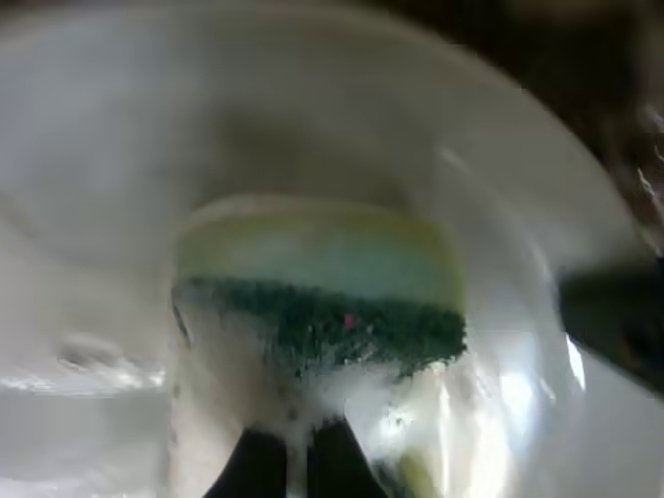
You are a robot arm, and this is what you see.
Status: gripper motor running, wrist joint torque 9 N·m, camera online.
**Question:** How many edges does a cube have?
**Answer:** A cube has 12 edges.

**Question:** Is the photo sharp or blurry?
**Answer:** Blurry

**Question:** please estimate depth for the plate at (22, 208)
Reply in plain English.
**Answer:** The depth is 83 millimeters.

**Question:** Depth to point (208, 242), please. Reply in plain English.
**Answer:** 89 millimeters from the camera.

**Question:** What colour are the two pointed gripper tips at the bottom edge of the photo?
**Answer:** The gripper tips are black.

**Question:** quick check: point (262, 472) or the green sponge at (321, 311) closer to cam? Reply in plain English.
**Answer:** Point (262, 472) is nearer.

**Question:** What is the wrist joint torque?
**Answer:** The wrist joint torque is 9 N·m.

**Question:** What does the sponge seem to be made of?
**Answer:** Foam with a rough scouring layer

